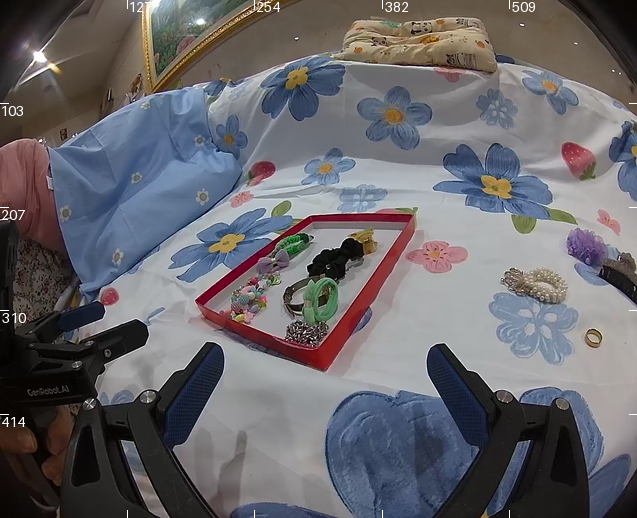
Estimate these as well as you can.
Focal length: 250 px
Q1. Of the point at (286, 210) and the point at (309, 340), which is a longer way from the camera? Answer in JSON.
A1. {"estimate": "point at (286, 210)"}

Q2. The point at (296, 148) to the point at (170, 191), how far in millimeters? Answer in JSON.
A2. {"estimate_mm": 400}

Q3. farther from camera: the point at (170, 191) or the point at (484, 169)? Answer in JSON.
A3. {"estimate": "point at (170, 191)"}

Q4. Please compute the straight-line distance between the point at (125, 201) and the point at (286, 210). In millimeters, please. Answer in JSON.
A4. {"estimate_mm": 543}

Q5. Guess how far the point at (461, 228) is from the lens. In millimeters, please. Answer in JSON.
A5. {"estimate_mm": 339}

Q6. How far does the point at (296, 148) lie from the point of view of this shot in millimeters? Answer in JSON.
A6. {"estimate_mm": 646}

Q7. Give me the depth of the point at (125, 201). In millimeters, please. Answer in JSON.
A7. {"estimate_mm": 560}

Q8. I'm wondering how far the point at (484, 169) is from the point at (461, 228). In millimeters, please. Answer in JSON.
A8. {"estimate_mm": 266}

